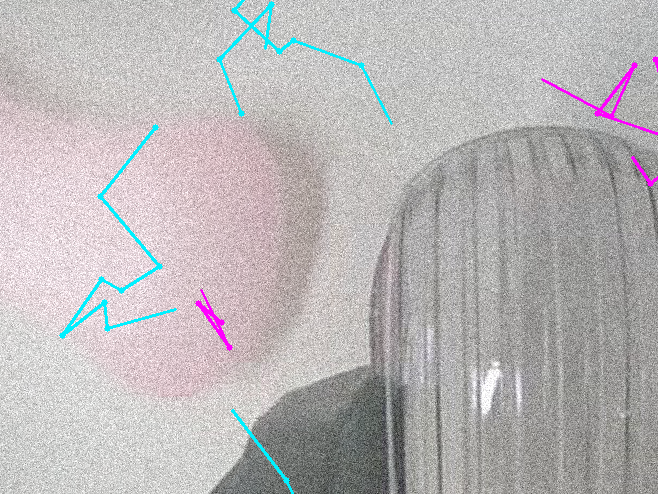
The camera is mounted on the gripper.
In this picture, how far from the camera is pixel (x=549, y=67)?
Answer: 11.9 centimeters.
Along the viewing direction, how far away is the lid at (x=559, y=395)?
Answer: 8.2 centimeters.
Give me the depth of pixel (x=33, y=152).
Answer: 14.5 centimeters.
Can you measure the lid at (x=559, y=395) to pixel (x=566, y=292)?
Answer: 1.0 centimeters.
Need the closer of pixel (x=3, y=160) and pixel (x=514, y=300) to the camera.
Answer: Pixel (x=514, y=300).
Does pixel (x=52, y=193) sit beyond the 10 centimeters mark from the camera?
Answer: Yes.
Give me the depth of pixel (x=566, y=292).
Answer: 8.3 centimeters.
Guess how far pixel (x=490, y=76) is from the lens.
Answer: 12.7 centimeters.
